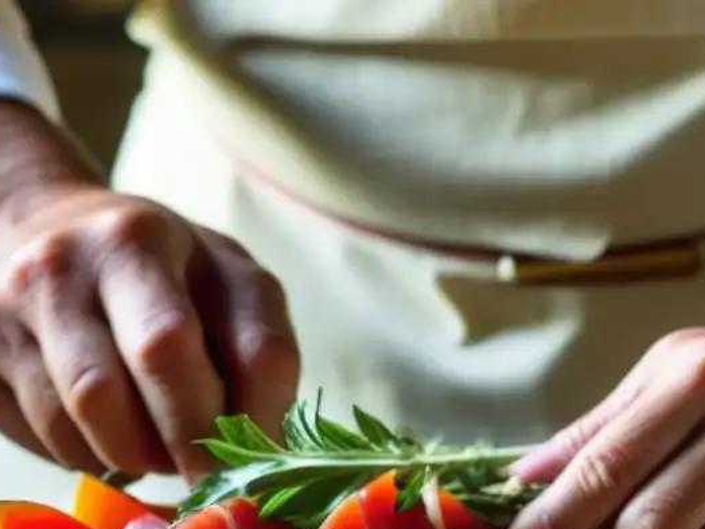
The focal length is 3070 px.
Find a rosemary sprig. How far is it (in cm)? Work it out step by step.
Location: (349, 469)
Edge pixels: (197, 482), (536, 489)
Span in pixels = √((536 - 197)² + (489 - 482)²) = 339 px
Actual span ≈ 10.5 cm
Distance = focal length × actual span / span in pixels = 3070 × 10.5 / 339 = 95.1 cm
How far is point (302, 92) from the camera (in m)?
1.17
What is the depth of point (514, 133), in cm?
114.8
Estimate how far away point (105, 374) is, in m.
0.99
